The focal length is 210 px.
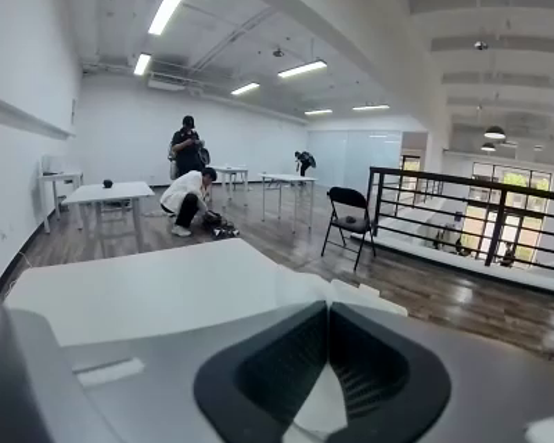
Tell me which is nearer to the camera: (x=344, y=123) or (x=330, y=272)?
(x=330, y=272)

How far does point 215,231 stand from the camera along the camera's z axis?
9.249ft

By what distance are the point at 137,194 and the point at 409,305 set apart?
205.9cm

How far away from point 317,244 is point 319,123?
162.60 inches

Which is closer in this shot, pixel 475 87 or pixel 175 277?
pixel 175 277

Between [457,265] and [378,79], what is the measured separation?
2.379m

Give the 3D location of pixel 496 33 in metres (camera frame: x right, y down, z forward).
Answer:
(3.353, -3.082, 1.332)

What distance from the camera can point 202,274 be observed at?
46.3 centimetres

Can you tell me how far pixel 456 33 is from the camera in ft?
6.081

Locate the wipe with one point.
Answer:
(358, 296)

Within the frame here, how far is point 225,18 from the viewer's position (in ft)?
8.346

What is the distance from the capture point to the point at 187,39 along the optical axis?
127.69 inches

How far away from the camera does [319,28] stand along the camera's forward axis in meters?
1.258

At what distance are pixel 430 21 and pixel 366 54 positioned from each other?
222.1cm

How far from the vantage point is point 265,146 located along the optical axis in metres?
6.149

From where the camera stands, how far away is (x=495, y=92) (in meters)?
2.510

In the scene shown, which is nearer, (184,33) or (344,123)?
(184,33)

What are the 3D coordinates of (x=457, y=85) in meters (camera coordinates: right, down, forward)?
(3.989, -3.153, 2.994)
